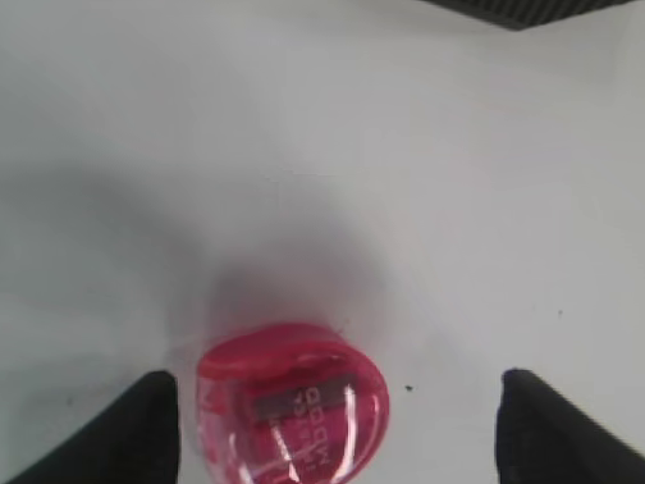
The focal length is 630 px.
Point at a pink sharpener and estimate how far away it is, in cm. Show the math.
Location: (292, 418)
Opposite edges: (201, 446), (383, 380)
Apparent span = √((383 - 201)² + (446 - 380)²) = 194 px
Actual span ≈ 4.1 cm
Distance from the camera = focal length × actual span / apparent span = 630 × 4.1 / 194 = 13.3 cm
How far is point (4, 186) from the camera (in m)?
0.12
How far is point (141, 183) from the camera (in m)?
0.13
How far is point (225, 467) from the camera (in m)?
0.13
